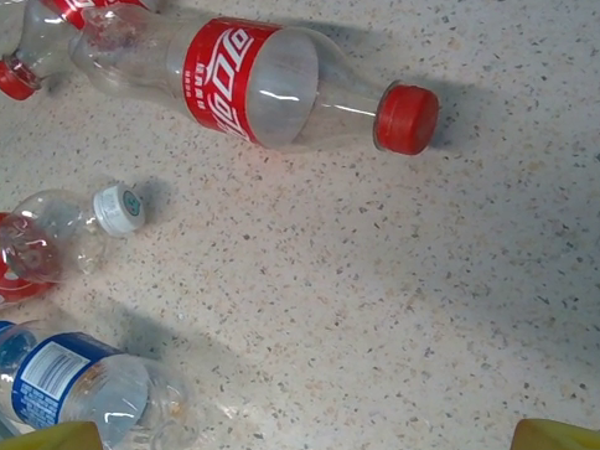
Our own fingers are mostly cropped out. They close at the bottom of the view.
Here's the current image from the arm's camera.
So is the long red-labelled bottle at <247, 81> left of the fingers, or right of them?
left
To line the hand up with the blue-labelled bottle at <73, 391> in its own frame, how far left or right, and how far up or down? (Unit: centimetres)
11.2 centimetres left, 8.8 centimetres down
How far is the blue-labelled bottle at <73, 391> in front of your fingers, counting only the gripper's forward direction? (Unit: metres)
0.116 metres
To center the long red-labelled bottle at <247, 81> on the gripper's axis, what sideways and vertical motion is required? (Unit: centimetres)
2.7 centimetres left, 4.9 centimetres up
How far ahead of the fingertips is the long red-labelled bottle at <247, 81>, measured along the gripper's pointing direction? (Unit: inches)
7.1 inches
